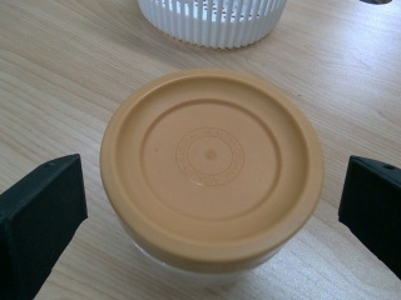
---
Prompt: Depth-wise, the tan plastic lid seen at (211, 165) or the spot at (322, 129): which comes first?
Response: tan plastic lid seen at (211, 165)

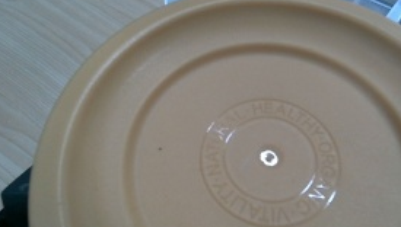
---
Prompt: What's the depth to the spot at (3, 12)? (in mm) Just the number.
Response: 375

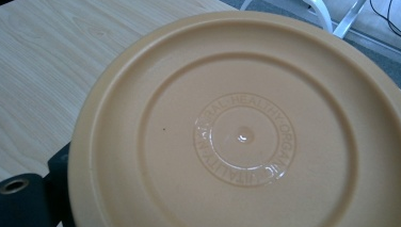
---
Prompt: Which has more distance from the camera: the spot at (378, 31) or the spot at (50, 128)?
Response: spot at (378, 31)

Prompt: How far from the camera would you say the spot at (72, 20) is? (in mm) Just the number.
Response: 364

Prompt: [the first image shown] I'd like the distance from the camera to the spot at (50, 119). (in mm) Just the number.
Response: 206

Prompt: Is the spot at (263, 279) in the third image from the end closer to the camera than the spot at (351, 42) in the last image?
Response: yes

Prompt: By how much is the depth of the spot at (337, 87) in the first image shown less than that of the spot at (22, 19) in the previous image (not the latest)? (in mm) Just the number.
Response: 132

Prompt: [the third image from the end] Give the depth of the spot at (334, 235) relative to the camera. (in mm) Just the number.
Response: 170

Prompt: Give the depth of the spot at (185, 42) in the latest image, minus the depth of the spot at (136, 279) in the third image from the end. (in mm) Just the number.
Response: -60

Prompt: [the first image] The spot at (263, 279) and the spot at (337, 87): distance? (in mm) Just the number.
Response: 171

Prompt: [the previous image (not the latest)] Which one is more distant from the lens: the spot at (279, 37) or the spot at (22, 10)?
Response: spot at (22, 10)

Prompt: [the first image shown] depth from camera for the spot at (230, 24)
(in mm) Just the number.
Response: 231

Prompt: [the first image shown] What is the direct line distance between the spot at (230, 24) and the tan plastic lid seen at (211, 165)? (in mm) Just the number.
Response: 174

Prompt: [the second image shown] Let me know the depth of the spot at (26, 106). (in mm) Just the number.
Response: 295

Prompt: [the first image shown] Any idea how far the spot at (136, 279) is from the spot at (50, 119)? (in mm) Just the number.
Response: 137

